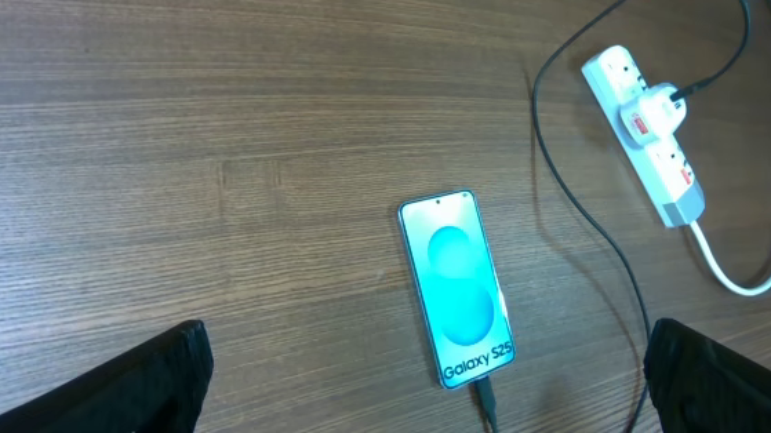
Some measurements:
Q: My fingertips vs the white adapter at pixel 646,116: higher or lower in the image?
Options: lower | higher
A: lower
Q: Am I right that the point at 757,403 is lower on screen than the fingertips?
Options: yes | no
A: yes
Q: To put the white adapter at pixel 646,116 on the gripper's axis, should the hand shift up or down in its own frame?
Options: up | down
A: down
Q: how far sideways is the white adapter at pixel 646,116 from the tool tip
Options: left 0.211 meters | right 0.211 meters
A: right 0.211 meters
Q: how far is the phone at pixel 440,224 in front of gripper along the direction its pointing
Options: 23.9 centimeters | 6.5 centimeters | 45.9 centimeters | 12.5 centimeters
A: 23.9 centimeters
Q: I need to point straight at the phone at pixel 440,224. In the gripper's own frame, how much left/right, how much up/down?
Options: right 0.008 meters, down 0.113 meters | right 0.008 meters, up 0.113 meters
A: right 0.008 meters, down 0.113 meters
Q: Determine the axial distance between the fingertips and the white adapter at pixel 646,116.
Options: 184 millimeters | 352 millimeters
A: 352 millimeters
